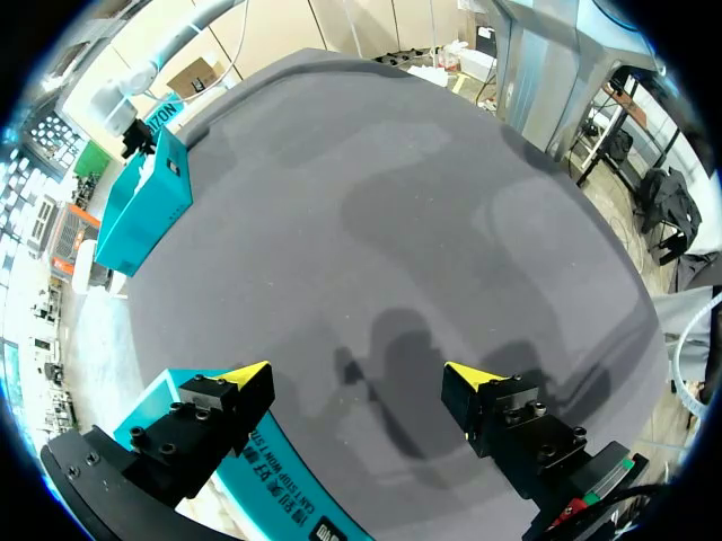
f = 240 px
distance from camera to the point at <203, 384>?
2.7 in
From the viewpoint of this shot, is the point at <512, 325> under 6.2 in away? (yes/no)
No
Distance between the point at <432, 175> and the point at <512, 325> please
9.8 in
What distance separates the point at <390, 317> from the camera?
11.3 in
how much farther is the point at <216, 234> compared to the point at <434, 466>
6.9 in
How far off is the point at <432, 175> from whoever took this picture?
13.3 in
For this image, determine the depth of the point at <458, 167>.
13.2 in
